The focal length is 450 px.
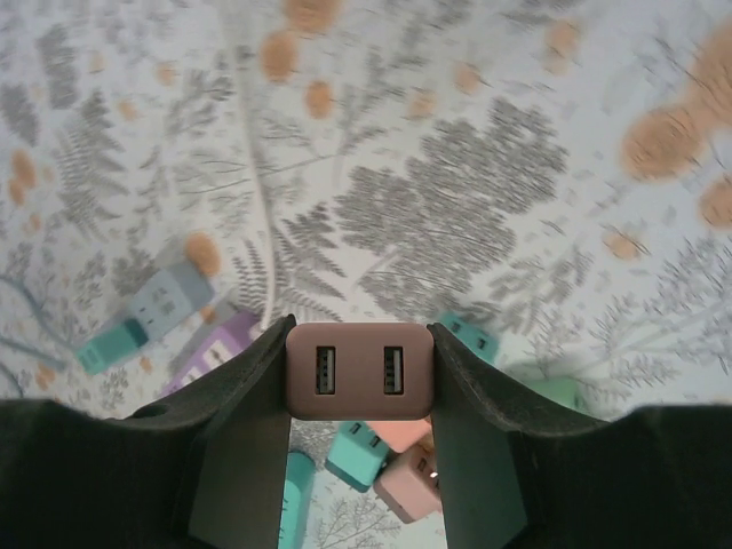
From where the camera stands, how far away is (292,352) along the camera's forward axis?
0.381 feet

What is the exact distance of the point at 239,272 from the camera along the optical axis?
0.365 m

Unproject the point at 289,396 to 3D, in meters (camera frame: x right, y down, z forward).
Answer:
(-0.020, 0.032, 0.115)

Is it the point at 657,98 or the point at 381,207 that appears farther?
the point at 381,207

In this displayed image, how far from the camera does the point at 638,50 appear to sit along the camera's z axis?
0.647 ft

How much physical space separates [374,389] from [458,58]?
190 mm

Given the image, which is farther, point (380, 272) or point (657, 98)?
point (380, 272)

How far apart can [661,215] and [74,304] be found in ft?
1.860

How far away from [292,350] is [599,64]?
193mm

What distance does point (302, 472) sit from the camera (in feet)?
1.278

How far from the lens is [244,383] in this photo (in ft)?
0.298

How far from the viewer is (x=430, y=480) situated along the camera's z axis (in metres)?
0.316

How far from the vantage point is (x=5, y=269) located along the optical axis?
56.6cm

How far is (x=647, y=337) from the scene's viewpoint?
236mm

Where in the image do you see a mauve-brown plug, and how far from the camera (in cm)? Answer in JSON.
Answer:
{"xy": [359, 370], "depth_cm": 11.4}

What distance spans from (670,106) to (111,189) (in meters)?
0.423

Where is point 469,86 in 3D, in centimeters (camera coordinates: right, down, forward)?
(5.3, -9.8, 23.5)
